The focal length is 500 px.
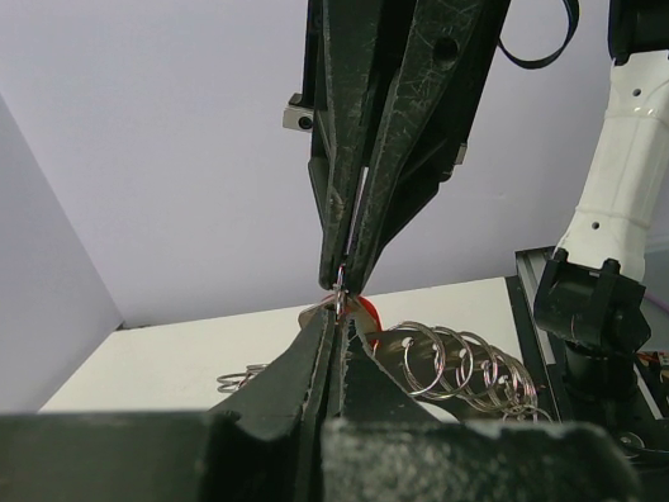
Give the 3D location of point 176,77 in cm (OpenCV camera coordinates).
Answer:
(-22.9, -25.1, 73.7)

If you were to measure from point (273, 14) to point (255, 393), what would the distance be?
2.240ft

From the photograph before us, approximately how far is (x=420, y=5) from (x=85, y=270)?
0.892m

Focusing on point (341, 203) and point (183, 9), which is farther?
point (183, 9)

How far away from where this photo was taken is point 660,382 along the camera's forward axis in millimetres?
481

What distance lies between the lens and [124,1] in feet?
2.299

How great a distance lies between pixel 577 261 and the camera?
1.396 feet

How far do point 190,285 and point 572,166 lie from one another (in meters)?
0.658

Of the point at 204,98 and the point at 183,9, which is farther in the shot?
the point at 204,98

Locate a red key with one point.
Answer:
(364, 312)

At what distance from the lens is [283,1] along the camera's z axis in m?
0.664

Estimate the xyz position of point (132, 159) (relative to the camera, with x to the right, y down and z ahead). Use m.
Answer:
(-0.323, -0.147, 0.811)

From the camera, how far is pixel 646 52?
0.399 metres

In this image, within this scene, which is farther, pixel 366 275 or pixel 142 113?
pixel 142 113

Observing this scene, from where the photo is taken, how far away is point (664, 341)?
1.734 ft

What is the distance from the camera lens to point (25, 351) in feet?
2.509

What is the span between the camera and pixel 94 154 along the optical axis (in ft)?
2.684

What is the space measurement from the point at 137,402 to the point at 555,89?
0.712m
